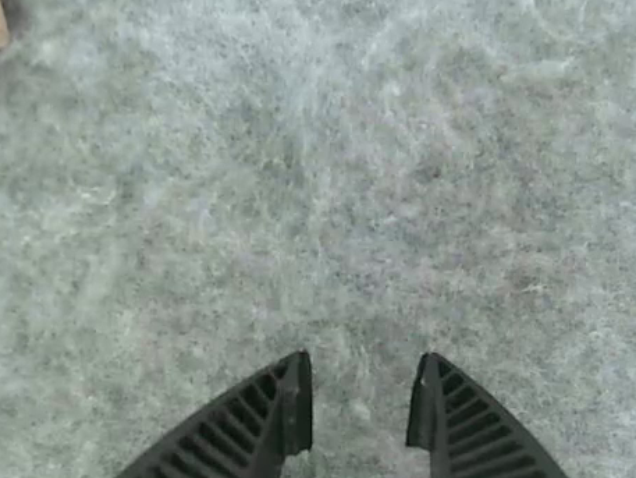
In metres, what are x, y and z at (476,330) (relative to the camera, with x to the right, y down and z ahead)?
(0.037, 0.022, 0.147)

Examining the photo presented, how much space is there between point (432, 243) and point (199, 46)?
0.232 ft

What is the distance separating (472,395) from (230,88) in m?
0.087

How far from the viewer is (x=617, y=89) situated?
16.2cm

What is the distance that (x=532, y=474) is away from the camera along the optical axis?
0.094m

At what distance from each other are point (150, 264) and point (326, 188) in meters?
0.043

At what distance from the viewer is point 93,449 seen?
131 mm

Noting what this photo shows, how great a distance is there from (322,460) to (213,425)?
4.5 centimetres

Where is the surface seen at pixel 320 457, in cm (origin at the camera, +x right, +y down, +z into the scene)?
(0.1, 4.8, 13.7)

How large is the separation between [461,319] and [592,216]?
0.043 m

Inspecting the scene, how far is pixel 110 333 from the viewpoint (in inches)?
5.34

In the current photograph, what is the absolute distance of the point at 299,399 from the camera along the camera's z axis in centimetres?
11.3

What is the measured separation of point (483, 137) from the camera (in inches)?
6.11

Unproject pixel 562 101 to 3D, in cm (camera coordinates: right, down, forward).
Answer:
(6.2, -3.5, 15.9)

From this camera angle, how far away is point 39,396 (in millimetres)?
132

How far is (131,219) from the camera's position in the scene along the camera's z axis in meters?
0.140

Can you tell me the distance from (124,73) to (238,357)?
6.9 centimetres

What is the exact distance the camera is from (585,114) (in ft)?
0.524
